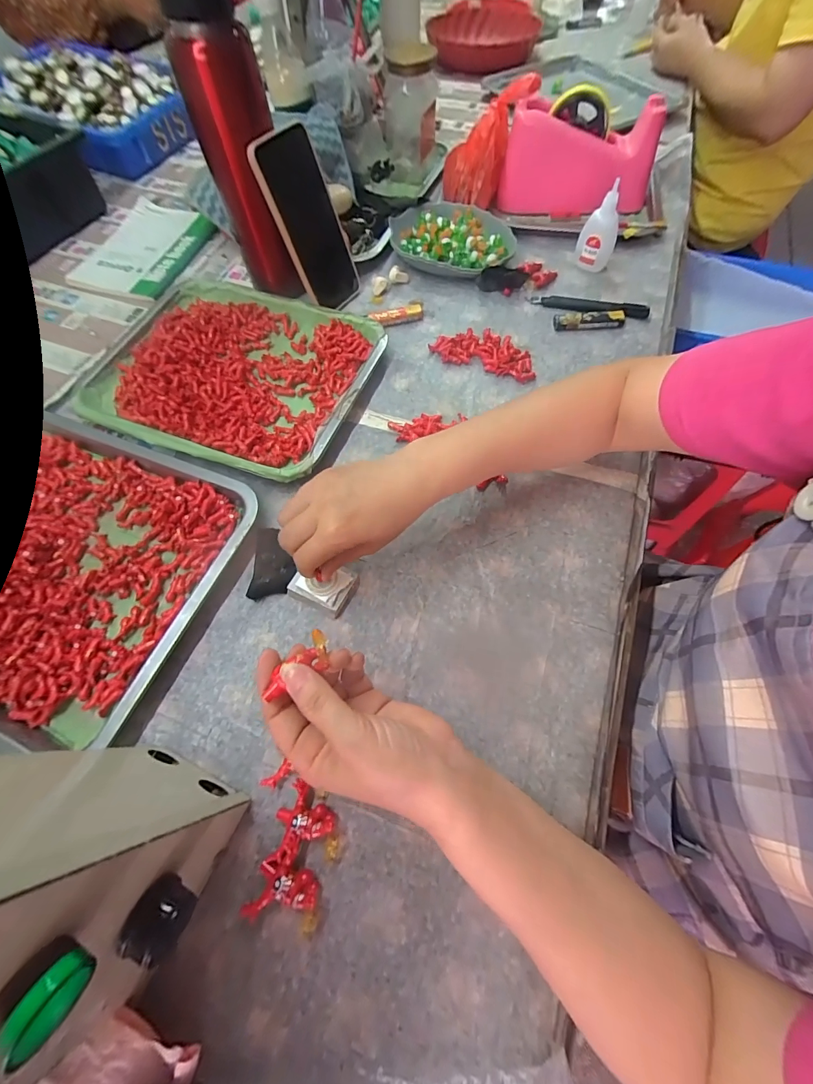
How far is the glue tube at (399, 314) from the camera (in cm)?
48.8
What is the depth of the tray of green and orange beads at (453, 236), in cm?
52.6
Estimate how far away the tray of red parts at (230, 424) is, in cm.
44.7
